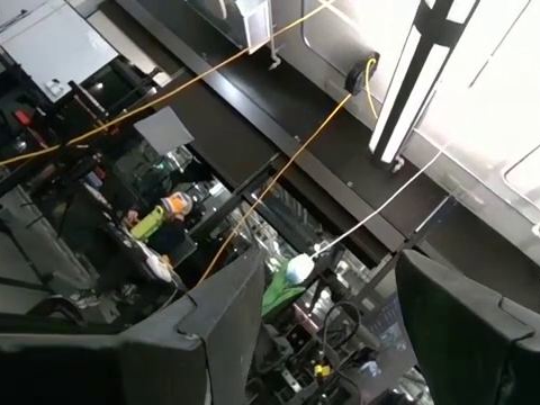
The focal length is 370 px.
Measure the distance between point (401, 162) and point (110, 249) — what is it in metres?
2.831

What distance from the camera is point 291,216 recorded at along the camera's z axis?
148.20 inches

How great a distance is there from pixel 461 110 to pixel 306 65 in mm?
1734

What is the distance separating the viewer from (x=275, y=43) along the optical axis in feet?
13.279

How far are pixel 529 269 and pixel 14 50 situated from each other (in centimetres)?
544.9

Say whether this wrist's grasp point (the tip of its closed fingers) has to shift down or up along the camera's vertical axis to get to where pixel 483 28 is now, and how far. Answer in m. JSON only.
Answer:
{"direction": "up", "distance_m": 1.107}

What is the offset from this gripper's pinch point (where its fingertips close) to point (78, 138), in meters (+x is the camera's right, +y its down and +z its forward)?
(-1.150, -0.397, 2.106)

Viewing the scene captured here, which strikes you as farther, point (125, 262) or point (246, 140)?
point (246, 140)

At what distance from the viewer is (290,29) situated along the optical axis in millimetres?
3676

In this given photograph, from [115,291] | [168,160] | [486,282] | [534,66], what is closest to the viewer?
[534,66]

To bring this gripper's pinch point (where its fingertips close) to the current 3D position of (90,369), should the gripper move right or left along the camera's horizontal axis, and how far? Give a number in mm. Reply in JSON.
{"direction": "left", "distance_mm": 34}

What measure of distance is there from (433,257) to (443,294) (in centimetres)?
369.4

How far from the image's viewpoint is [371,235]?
3544 millimetres

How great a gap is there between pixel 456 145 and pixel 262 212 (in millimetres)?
1918

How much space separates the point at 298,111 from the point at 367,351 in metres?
3.370

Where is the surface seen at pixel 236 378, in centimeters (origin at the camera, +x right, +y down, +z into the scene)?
(-0.7, 3.9, 8.0)

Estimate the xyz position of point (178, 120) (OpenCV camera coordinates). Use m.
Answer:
(-0.888, -0.795, 3.609)

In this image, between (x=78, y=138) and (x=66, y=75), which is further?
(x=66, y=75)

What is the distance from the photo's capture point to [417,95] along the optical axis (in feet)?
6.318

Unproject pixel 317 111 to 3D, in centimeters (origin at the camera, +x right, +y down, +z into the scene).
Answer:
(51.4, -96.3, 386.6)

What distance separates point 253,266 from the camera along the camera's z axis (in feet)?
0.307

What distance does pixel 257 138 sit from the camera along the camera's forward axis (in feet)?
12.651

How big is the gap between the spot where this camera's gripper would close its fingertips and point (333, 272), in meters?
1.183

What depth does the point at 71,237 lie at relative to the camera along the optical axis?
359.1 centimetres

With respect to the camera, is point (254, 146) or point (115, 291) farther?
point (254, 146)

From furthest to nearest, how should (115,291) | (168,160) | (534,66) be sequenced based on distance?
(168,160), (115,291), (534,66)

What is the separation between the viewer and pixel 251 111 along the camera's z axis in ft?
12.625
